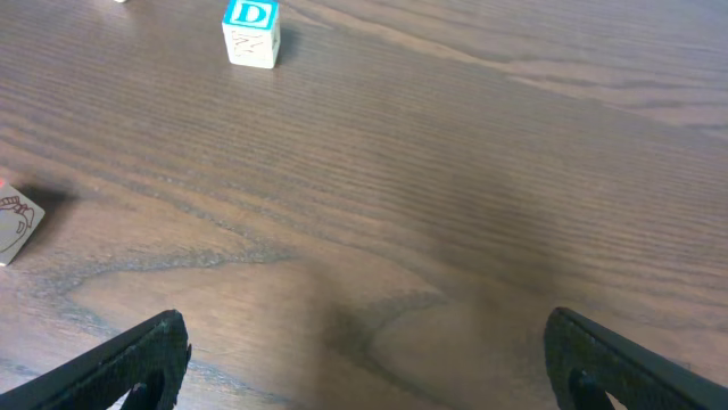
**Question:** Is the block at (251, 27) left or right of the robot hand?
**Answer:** Left

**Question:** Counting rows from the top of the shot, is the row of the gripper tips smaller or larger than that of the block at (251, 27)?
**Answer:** Larger

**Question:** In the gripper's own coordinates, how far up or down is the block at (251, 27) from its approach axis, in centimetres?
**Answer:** 7.5 centimetres up

